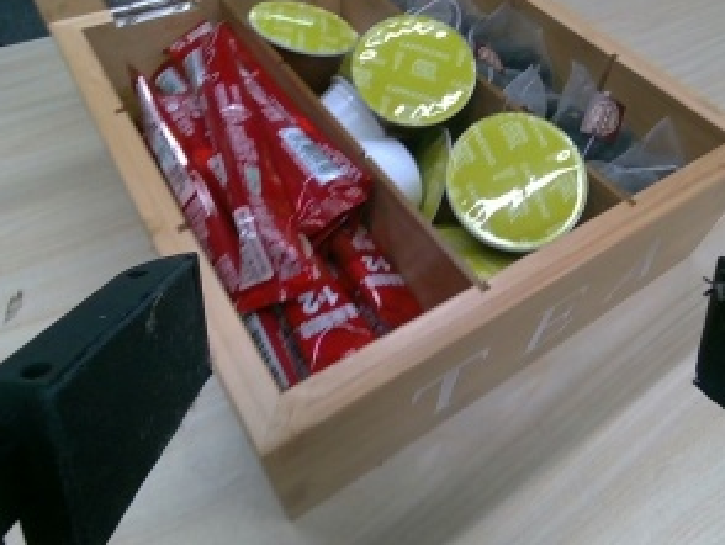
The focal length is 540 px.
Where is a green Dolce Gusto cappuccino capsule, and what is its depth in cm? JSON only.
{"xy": [519, 183], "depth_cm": 19.9}
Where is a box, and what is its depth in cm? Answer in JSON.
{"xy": [326, 427], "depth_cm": 14.5}
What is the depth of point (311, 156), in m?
0.20
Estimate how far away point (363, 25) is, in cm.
29.9
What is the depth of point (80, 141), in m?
0.30
